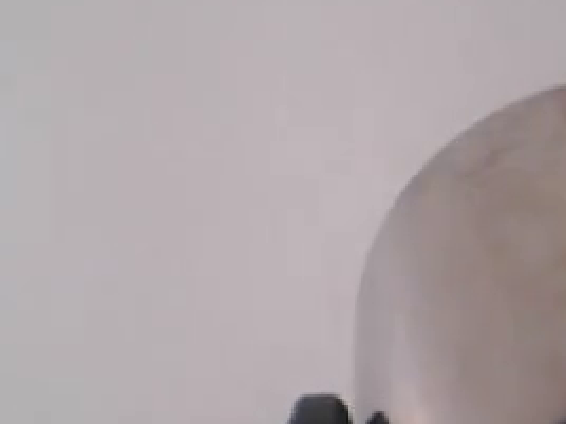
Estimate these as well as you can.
| camera-to-spot at pixel x=349, y=226 distance | 299mm. |
| distance camera to the spot at pixel x=286, y=410 | 305mm. |
| spatial distance the spot at pixel x=1, y=338 to the spot at pixel x=214, y=256 | 78mm. |
| camera depth of the spot at pixel x=1, y=338 | 339mm. |
| range to the spot at pixel x=214, y=256 | 315mm. |
